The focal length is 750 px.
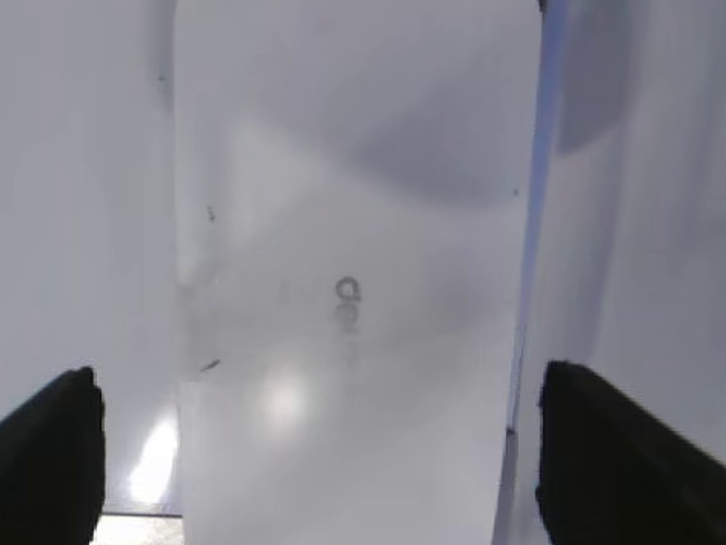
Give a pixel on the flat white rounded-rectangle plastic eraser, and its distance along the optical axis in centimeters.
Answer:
(354,268), 13.1 centimeters

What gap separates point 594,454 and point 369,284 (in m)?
0.047

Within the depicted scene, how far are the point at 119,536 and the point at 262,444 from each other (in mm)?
64

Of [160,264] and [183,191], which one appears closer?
[183,191]

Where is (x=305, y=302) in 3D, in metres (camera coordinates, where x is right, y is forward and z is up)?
(-0.010, 0.132, -0.005)

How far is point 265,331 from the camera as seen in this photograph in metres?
0.133

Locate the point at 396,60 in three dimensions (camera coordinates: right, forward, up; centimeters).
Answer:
(0.5, 12.4, 3.5)

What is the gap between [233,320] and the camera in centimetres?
13.2

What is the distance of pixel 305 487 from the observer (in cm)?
14.5

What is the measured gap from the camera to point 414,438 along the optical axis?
14.2 centimetres

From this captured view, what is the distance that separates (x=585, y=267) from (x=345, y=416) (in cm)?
7.3

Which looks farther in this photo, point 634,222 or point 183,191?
point 634,222

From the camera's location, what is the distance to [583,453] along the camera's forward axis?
0.345ft

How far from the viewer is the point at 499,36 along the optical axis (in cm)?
12.5

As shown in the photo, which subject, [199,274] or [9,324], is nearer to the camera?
[199,274]

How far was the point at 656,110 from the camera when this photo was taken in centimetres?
16.8

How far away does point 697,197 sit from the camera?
0.176 meters

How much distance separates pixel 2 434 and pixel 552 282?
0.126 m
